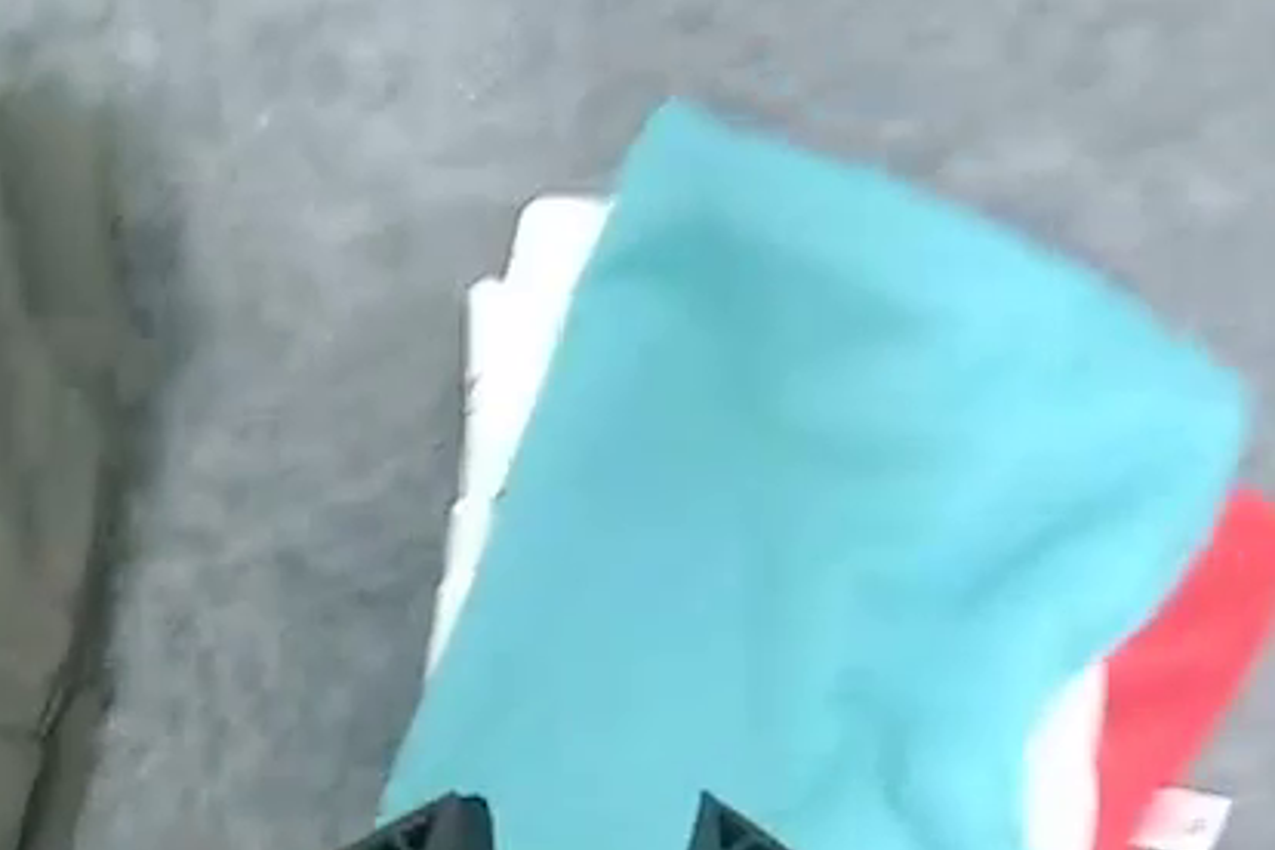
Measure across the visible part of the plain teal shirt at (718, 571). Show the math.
True span ≈ 11.8 cm
Endpoints: (503, 493), (1055, 695)
Span in the image = sqrt((1055 - 503)^2 + (695 - 493)^2) = 588 px
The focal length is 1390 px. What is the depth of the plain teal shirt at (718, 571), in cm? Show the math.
Distance = focal length * true span / span in the image = 1390 * 11.8 / 588 = 27.9 cm
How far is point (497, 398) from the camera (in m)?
0.298
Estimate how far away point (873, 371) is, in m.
0.279
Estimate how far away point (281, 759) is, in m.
0.293
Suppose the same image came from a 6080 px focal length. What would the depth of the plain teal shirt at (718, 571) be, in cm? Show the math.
Distance = focal length * true span / span in the image = 6080 * 11.8 / 588 = 122.0 cm
